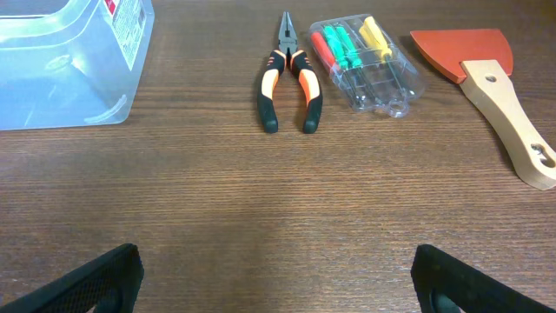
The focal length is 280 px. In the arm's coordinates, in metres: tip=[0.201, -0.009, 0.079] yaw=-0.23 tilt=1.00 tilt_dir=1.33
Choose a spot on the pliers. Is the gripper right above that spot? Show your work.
Pliers: pixel (290, 56)
Where the gripper would land: (272, 293)
Gap right in the picture ≈ 0.015 m
Gap up in the picture ≈ 0.209 m
Picture right, in the arm's axes = (cos(yaw), sin(yaw)) = (cos(-0.23), sin(-0.23)) = (0.974, -0.228)
Picture up, in the arm's axes = (-sin(yaw), cos(yaw)) = (0.228, 0.974)
Move = gap right * picture right + gap up * picture up = 0.015 * (0.974, -0.228) + 0.209 * (0.228, 0.974) = (0.062, 0.200) m
Target = tip + move = (0.201, -0.009) + (0.062, 0.200) = (0.263, 0.191) m
Length of the move = sqrt(0.062^2 + 0.200^2) = 0.209 m
Lined up (within 0.02 m)? 0.209 >= 0.02, so no
